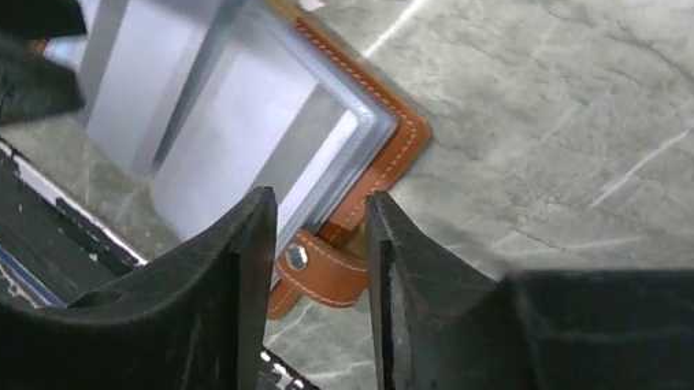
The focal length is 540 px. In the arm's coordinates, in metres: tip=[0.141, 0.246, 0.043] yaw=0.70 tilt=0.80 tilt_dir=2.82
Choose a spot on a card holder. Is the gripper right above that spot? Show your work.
Card holder: pixel (218, 93)
Going straight down, the gripper lands at: (365, 173)
Gap right in the picture ≈ -0.055 m
Gap up in the picture ≈ 0.022 m
Picture right, in the arm's axes = (cos(yaw), sin(yaw)) = (cos(0.70), sin(0.70)) = (0.765, 0.644)
Picture up, in the arm's axes = (-sin(yaw), cos(yaw)) = (-0.644, 0.765)
Move = gap right × picture right + gap up × picture up = -0.055 × (0.765, 0.644) + 0.022 × (-0.644, 0.765) = (-0.056, -0.019) m
New position = tip + move = (0.141, 0.246) + (-0.056, -0.019) = (0.085, 0.227) m
Length of the move = √((-0.056)² + (-0.019)²) = 0.059 m
Lined up (within 0.02 m)? 0.059 ≥ 0.02, so no
